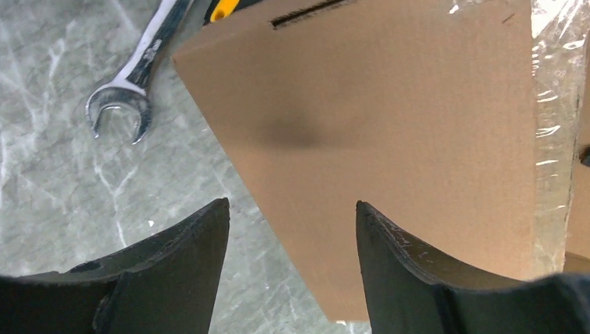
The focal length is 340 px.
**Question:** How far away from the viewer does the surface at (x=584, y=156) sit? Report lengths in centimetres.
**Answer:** Roughly 20.8 centimetres.

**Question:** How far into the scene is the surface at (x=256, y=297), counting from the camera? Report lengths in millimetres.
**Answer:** Its depth is about 329 millimetres.

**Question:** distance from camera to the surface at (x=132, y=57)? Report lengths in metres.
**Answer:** Close to 0.244 metres.

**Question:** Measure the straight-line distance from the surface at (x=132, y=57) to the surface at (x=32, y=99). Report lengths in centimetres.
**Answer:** Somewhere around 7.1 centimetres.

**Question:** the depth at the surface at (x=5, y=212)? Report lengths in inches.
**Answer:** The surface at (x=5, y=212) sits about 9.5 inches away.

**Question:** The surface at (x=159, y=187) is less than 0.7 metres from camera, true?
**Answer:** Yes

